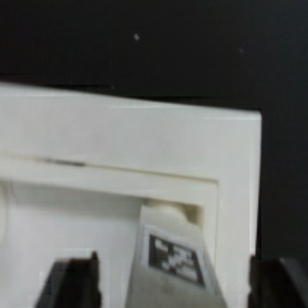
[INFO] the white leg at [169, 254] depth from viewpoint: 7.9cm.
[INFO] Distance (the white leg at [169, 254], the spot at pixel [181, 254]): 0.5cm.
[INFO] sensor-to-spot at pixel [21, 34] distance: 14.2cm.
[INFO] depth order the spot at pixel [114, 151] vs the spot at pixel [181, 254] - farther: The spot at pixel [114, 151].
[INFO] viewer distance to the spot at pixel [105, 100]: 11.5cm.
